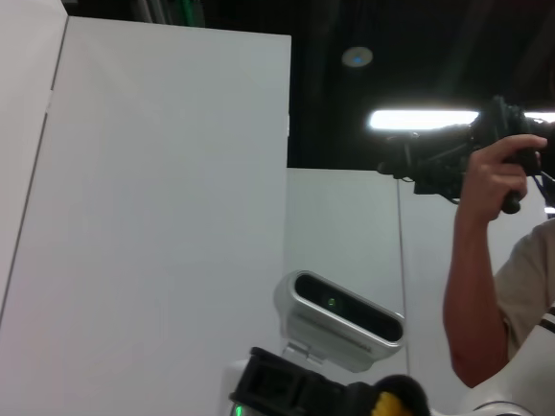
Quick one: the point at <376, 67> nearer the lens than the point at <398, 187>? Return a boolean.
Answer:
False
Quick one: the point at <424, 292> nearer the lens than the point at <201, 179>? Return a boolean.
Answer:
False
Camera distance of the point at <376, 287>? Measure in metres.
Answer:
1.54 metres.
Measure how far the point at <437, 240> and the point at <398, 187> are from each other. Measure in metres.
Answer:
0.19 metres.
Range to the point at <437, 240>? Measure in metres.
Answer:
1.60 metres.
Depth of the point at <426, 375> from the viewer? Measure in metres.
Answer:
1.44 metres.
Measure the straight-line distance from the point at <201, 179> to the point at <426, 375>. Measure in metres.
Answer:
0.84 metres.
